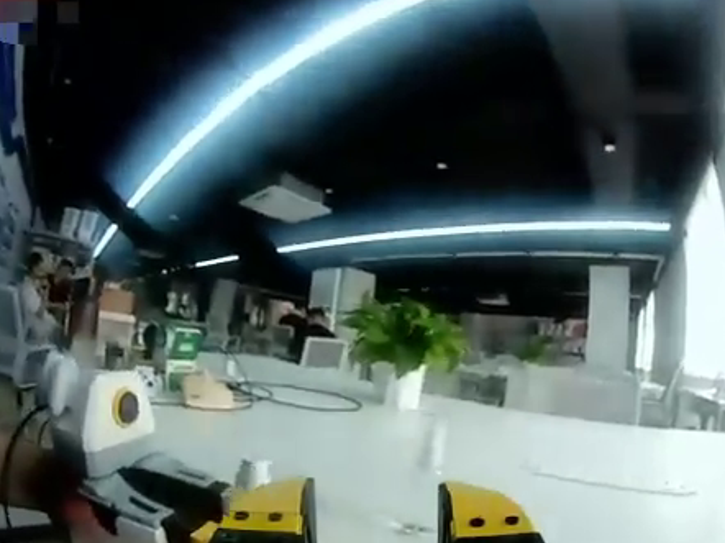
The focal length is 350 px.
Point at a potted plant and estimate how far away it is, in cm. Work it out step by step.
Position in the image: (404, 335)
Endpoints: (363, 305), (426, 368)
Apparent size = √((426 − 363)² + (368 − 305)²) = 89 px
True size ≈ 25.0 cm
Depth = focal length × true size / apparent size = 350 × 25.0 / 89 = 98.3 cm
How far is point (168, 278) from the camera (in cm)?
498.6
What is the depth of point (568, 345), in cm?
488.5
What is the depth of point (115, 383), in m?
0.169
